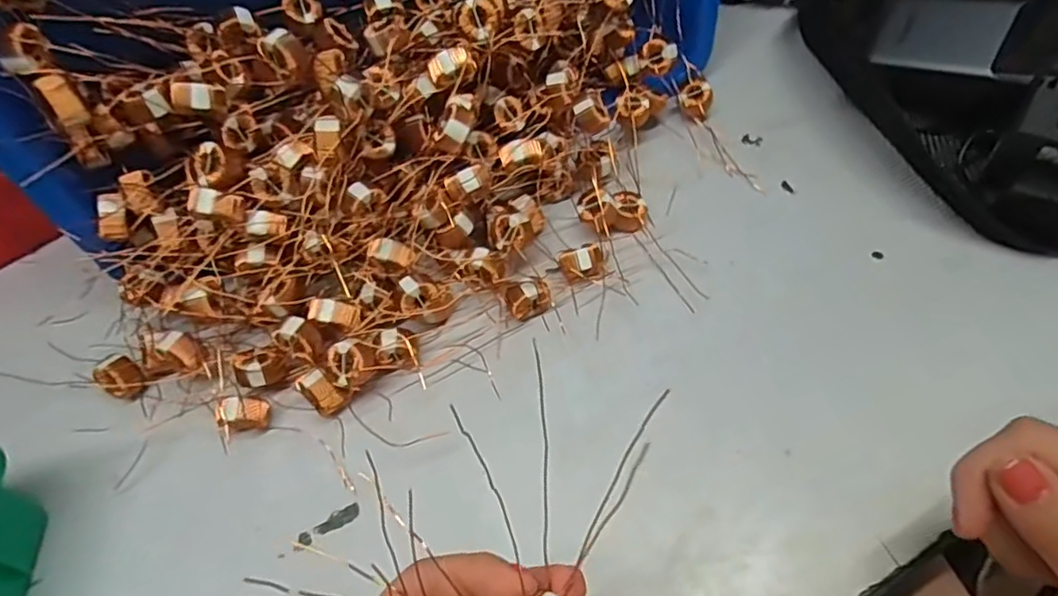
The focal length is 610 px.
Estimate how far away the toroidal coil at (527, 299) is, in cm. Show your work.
Opposite edges: (506, 307), (549, 289)
Actual size ≈ 2.7 cm
Size in the image = √((549 - 506)² + (307 - 289)²) = 47 px
Depth = focal length × actual size / size in the image = 610 × 2.7 / 47 = 35.0 cm
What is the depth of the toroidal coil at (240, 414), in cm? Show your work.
Opposite edges: (215, 414), (271, 414)
Actual size ≈ 3.0 cm
Size in the image = 271 - 215 = 56 px
Depth = focal length × actual size / size in the image = 610 × 3.0 / 56 = 32.7 cm
